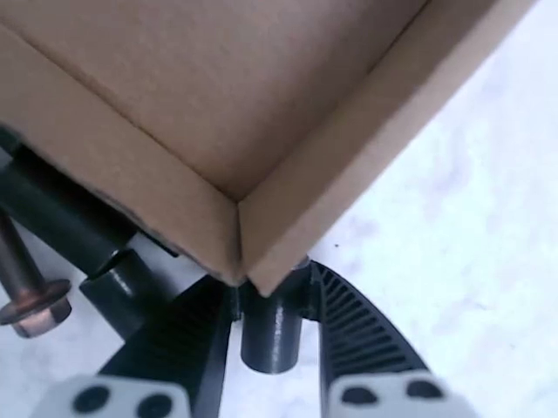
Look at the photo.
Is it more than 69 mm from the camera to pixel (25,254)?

Yes.

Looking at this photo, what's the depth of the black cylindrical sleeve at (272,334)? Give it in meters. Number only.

0.116

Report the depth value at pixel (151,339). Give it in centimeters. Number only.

9.2

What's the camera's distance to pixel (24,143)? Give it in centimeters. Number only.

7.7

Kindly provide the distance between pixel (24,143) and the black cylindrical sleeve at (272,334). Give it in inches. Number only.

3.1

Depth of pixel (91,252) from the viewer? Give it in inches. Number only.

4.4

